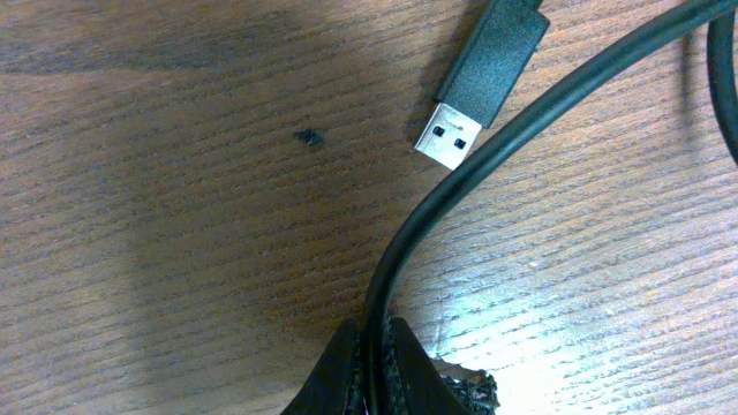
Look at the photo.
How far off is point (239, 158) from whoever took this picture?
Looks like 0.090 meters.
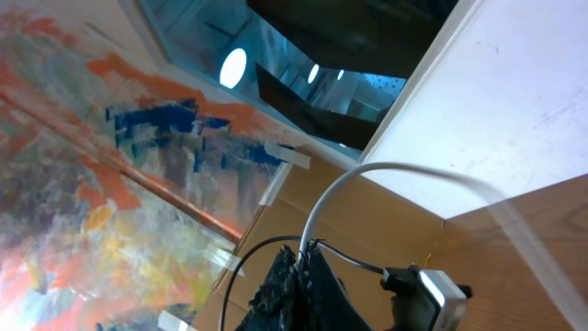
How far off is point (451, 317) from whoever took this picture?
Looks like 0.258 meters.
